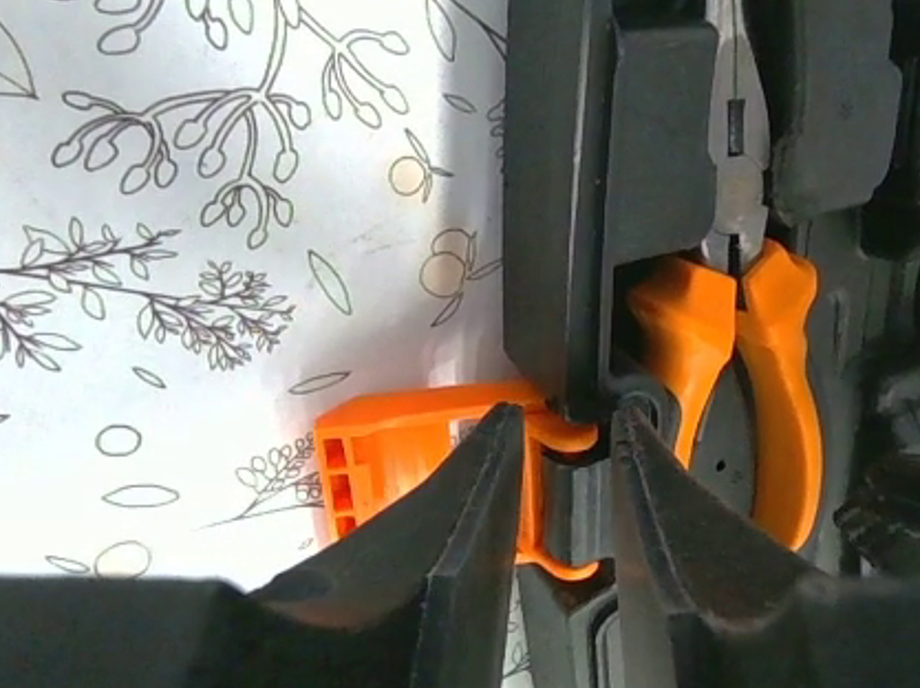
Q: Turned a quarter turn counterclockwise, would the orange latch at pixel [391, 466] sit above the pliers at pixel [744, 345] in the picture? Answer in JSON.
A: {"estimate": "no"}
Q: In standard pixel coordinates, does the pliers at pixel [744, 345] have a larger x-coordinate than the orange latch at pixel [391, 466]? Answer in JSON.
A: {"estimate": "yes"}
